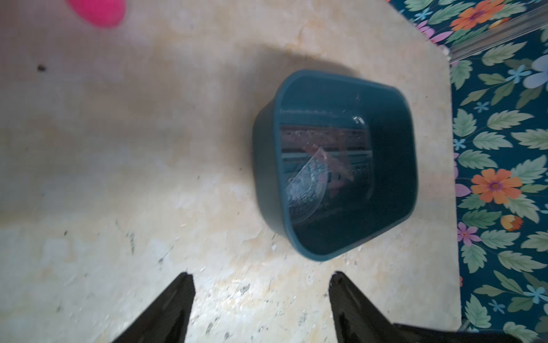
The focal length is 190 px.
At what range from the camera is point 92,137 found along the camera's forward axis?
0.146 m

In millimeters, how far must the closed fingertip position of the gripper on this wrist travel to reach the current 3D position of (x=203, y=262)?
111

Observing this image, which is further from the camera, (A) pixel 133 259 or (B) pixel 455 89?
(B) pixel 455 89

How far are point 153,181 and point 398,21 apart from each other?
0.550 meters

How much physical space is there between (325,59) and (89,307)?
36.4 cm

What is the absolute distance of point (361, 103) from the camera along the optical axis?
27.3cm

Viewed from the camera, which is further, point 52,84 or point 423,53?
point 423,53

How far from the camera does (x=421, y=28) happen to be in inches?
19.36

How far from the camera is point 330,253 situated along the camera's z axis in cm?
17.6

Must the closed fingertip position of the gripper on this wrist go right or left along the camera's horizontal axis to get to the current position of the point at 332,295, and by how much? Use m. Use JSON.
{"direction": "right", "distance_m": 0.032}

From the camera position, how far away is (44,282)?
131 mm

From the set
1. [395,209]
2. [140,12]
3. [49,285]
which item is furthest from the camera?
[395,209]

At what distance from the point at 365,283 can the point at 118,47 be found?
42.0 centimetres

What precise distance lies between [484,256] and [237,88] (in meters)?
0.776

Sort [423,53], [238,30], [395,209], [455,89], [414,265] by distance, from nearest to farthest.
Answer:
[238,30] < [395,209] < [414,265] < [423,53] < [455,89]

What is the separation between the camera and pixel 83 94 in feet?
0.472

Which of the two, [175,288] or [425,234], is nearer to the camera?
[175,288]

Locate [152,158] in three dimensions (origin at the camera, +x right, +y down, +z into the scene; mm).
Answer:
(-97, -11, 166)

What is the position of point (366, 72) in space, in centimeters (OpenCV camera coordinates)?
(18.1, -16.6, 33.9)

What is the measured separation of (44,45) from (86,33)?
0.090 feet

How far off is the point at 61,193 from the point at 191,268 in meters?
0.112

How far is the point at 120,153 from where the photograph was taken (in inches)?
6.09

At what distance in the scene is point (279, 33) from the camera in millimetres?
241

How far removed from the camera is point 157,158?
0.168 metres

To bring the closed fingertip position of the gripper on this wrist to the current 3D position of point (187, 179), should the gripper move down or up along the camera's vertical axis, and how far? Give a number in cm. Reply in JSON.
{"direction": "up", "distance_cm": 4.4}

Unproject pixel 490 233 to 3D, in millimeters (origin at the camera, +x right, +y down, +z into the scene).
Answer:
(612, 157, 518)

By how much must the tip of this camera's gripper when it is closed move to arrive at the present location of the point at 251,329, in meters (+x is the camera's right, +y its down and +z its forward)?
(-0.015, 0.110, 0.112)
